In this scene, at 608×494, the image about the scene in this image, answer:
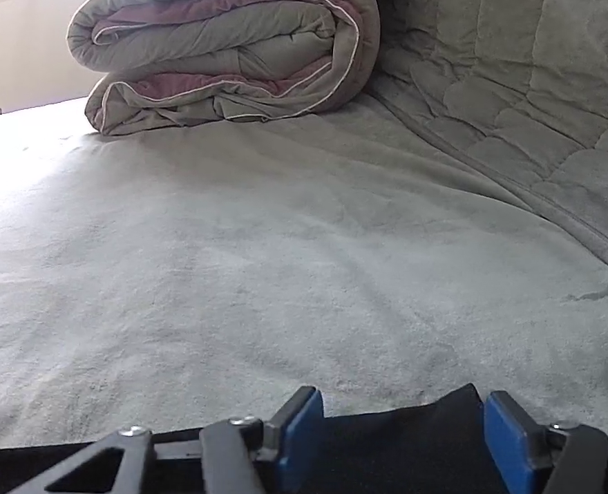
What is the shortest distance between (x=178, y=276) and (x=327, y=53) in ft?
1.794

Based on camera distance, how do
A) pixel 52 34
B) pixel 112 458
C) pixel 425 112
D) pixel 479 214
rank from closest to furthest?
pixel 112 458
pixel 479 214
pixel 425 112
pixel 52 34

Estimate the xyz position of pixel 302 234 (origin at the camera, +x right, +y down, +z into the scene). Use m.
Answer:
(-0.001, -0.009, 0.387)

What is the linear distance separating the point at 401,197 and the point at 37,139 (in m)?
0.742

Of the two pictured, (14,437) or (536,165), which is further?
(536,165)

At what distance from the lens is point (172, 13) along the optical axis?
2.458ft

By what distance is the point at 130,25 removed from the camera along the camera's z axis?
0.746 m

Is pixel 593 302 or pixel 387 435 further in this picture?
pixel 593 302

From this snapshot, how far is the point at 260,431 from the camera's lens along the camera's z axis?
0.100 metres

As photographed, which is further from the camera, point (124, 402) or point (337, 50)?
point (337, 50)

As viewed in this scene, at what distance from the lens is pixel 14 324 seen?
1.019 ft

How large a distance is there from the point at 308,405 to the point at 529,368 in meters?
0.151

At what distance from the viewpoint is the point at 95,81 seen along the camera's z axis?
2.205 m

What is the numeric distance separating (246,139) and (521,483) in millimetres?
636

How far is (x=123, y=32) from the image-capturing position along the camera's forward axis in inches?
29.50

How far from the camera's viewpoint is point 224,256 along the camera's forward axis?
0.367m

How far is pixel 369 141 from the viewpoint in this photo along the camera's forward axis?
1.966ft

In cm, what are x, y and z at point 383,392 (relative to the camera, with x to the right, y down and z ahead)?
(3.6, 6.7, 23.0)

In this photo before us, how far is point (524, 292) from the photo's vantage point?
27.6 cm

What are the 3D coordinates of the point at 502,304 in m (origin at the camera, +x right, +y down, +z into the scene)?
(0.111, 0.032, 0.272)

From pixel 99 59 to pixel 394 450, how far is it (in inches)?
31.09

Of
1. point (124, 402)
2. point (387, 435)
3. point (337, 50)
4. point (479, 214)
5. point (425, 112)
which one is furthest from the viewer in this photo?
point (337, 50)

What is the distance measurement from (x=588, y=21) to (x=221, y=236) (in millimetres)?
371
